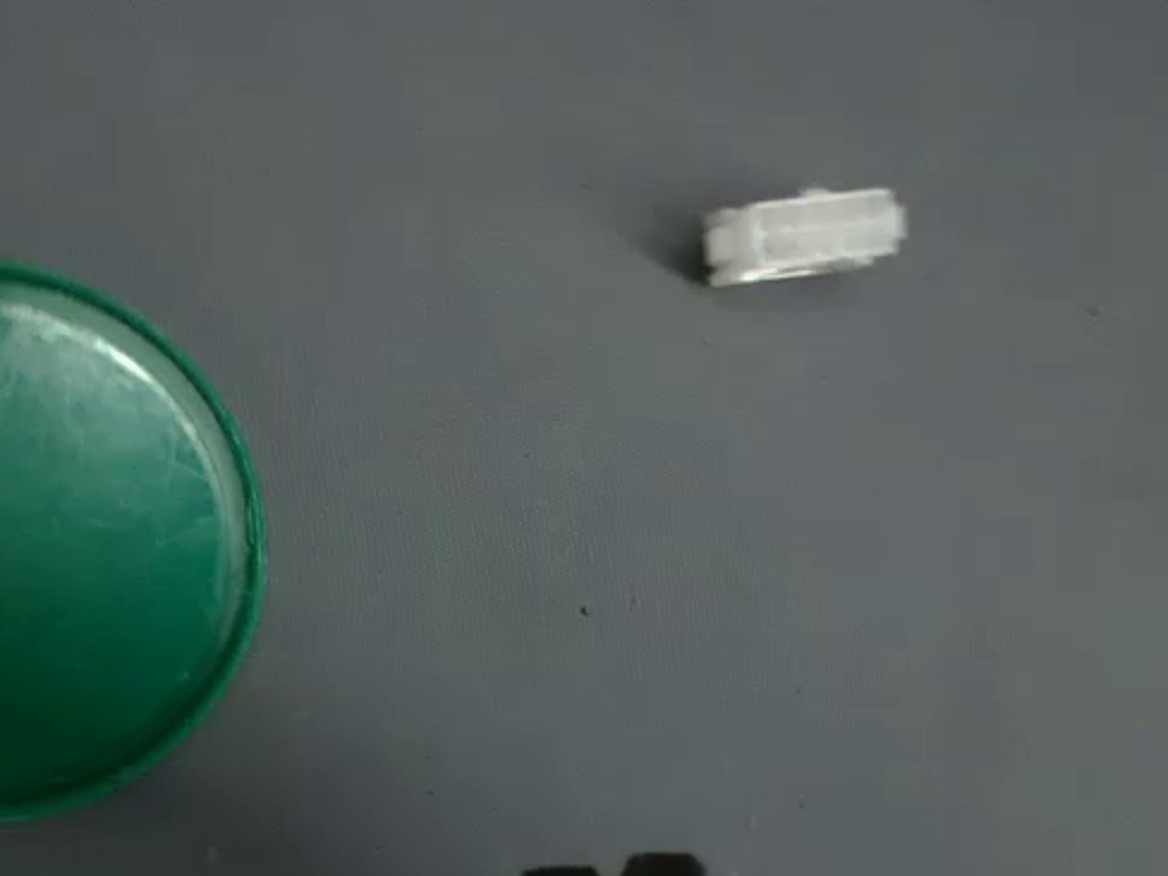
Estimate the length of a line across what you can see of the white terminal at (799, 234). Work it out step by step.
Real size ≈ 3.1 cm
Opposite edges: (704, 250), (905, 217)
Size in the image = sqrt((905 - 704)^2 + (250 - 217)^2) = 204 px
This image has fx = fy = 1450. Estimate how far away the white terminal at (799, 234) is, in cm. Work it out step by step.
Distance = focal length * real size / size in the image = 1450 * 3.1 / 204 = 22.0 cm
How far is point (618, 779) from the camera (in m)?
0.25
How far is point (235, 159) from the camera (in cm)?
22.7
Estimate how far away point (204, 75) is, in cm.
22.5
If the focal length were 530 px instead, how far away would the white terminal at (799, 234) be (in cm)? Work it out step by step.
Distance = focal length * real size / size in the image = 530 * 3.1 / 204 = 8.1 cm
